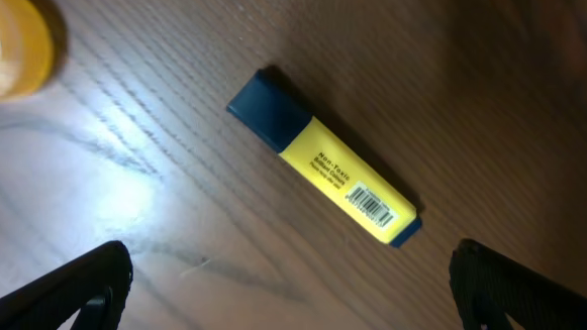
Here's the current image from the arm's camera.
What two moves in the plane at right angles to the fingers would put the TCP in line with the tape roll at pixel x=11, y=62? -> 0.119 metres to the left, then 0.046 metres up
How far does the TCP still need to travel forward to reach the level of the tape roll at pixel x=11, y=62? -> 0.069 metres
